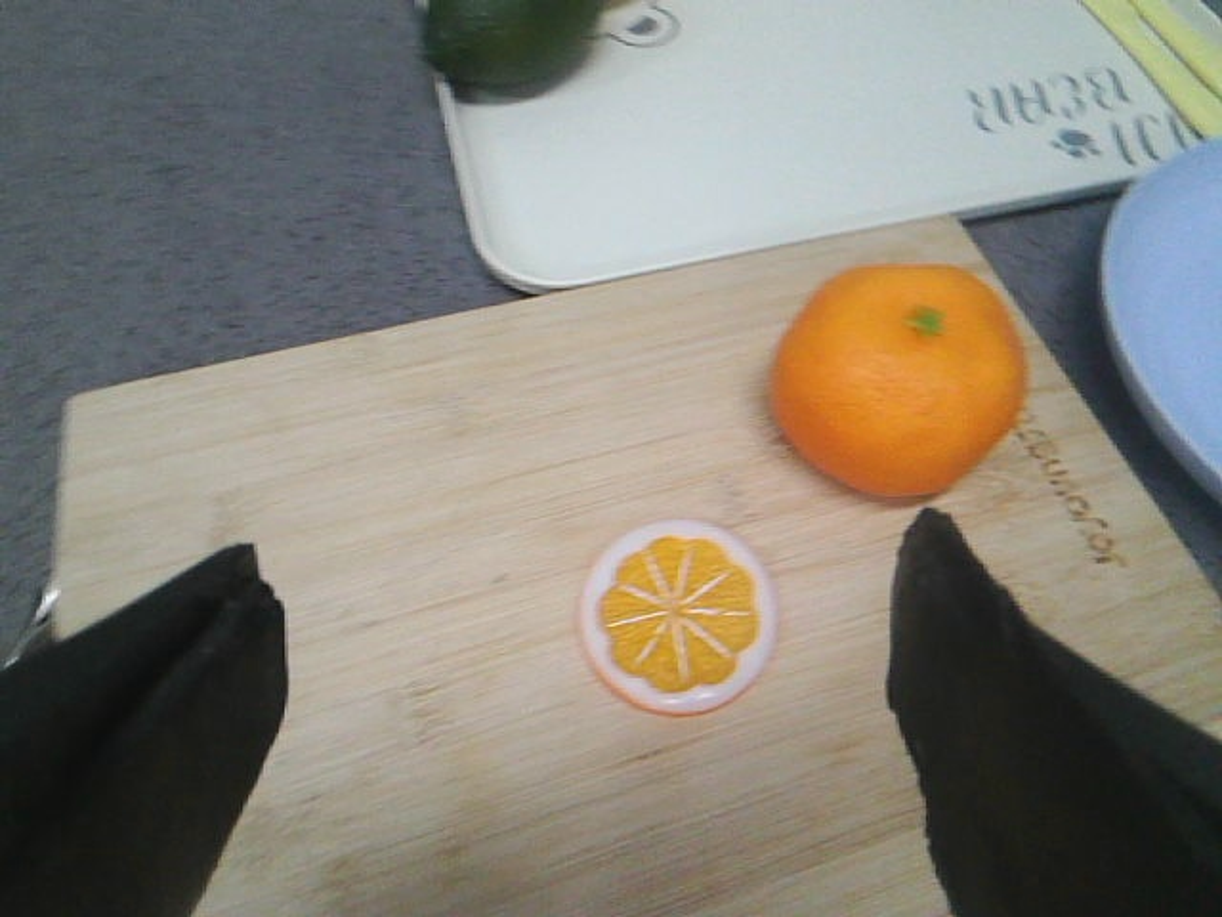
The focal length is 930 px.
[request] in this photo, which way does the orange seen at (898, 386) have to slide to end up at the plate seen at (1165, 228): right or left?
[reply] right
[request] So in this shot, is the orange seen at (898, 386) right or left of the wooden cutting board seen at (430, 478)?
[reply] right
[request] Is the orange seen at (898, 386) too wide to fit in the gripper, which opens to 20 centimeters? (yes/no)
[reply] No.
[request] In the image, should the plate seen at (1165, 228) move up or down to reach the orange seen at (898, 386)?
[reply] down
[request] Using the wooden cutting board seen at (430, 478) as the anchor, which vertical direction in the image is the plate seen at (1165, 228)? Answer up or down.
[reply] up
